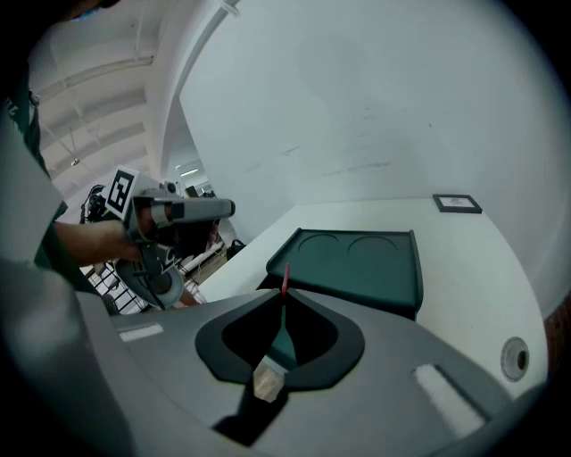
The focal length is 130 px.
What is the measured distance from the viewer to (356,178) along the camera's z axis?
48.6cm

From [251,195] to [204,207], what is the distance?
0.837m

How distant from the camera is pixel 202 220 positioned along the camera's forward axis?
5.71 inches

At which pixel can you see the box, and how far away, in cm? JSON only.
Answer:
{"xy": [357, 263], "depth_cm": 19.2}

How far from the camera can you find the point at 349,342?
4.0 centimetres

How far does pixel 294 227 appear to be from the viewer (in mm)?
518

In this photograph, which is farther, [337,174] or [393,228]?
[337,174]

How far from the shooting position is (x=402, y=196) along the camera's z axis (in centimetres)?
40.7

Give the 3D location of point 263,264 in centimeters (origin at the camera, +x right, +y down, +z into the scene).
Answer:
(-6.8, 11.7, 38.1)

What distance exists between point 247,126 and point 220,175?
54.5 cm

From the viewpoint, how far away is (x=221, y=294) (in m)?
0.320

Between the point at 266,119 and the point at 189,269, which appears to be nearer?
the point at 266,119

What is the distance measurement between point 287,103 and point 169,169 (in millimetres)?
3542

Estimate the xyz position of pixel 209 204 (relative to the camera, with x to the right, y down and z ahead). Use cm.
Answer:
(-9.2, -2.3, 14.5)

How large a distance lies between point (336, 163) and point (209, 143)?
1.015m

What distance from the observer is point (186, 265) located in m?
2.438

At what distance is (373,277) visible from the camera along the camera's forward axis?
0.528ft

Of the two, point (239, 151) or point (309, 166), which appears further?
point (239, 151)
